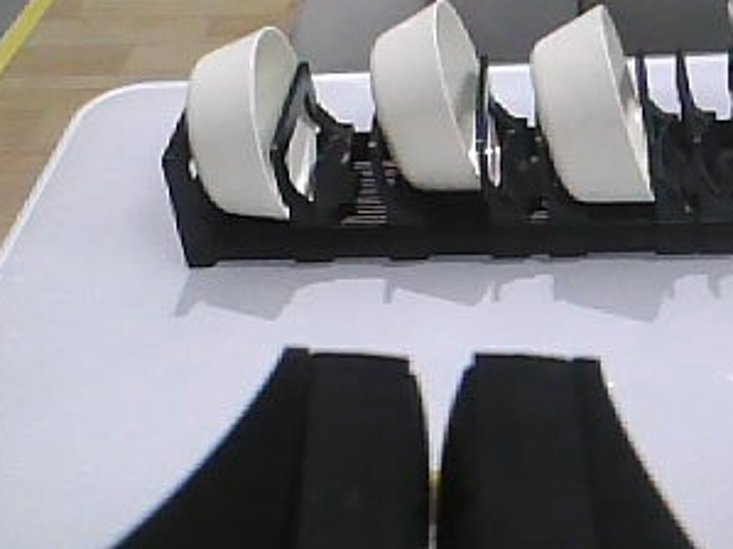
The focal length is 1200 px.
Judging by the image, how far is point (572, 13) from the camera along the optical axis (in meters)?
0.979

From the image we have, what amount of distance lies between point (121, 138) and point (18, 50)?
76.41 inches

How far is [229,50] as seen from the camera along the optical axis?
0.699 metres

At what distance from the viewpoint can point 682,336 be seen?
2.086ft

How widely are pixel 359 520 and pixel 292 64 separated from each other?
0.674m

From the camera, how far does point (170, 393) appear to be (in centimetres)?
65.2

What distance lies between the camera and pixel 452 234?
2.274ft

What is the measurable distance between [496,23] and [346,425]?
896 mm

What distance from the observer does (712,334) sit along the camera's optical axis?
24.98 inches

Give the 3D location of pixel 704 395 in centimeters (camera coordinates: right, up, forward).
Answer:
(17.0, -6.1, 60.3)

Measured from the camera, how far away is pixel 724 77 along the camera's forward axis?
814mm

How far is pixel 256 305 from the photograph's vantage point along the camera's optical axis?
27.41 inches

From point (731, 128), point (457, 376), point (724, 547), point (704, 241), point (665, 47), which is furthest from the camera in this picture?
point (665, 47)

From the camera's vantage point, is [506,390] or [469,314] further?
[469,314]

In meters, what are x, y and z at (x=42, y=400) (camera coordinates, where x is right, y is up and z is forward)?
(-0.170, -0.066, 0.658)

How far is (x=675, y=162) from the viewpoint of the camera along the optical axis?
2.333ft

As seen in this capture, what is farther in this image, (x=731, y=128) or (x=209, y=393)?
(x=731, y=128)

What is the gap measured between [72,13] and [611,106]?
233.0 cm

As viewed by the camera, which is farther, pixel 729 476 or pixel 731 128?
pixel 731 128

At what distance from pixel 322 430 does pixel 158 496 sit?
516 mm

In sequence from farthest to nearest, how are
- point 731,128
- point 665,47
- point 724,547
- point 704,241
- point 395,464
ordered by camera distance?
point 665,47 → point 731,128 → point 704,241 → point 724,547 → point 395,464

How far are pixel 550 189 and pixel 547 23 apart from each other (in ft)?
1.063

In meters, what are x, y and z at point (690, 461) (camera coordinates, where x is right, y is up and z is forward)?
(0.154, -0.089, 0.573)
